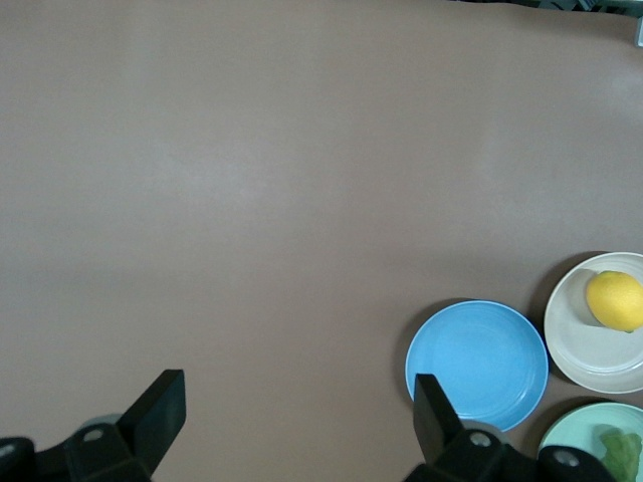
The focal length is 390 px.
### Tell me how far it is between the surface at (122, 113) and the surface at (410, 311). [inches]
About 20.2 inches apart.

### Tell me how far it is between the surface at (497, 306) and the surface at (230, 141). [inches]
About 17.6 inches apart.

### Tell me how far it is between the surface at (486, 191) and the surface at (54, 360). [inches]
About 27.4 inches apart.

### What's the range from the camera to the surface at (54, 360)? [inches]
Estimated at 23.4 inches.

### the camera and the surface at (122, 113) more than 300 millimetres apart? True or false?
true

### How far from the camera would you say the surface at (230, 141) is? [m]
It's about 0.563 metres away.

